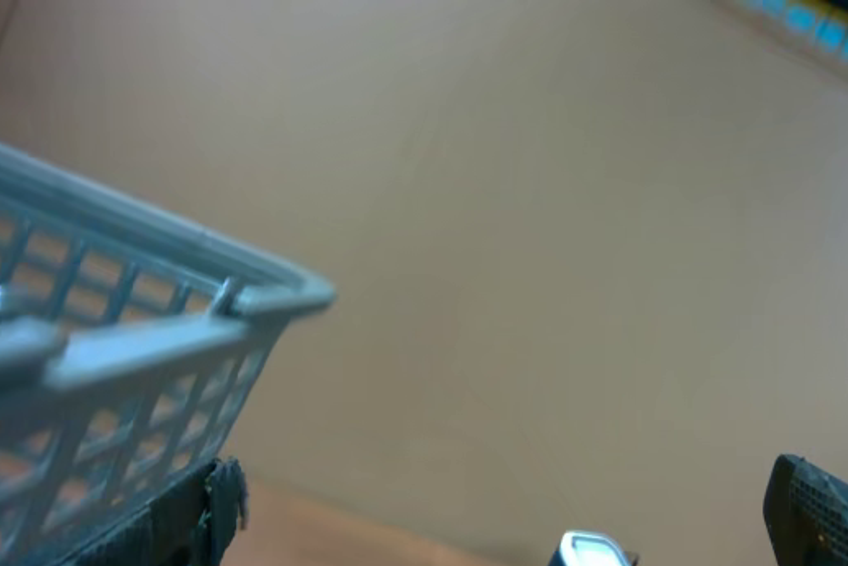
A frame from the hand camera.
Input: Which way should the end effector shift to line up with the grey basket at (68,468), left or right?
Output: left
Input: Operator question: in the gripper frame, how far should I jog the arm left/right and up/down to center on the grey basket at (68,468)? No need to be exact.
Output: 120 mm to the left; 36 mm down
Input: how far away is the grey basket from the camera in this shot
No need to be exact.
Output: 147 mm
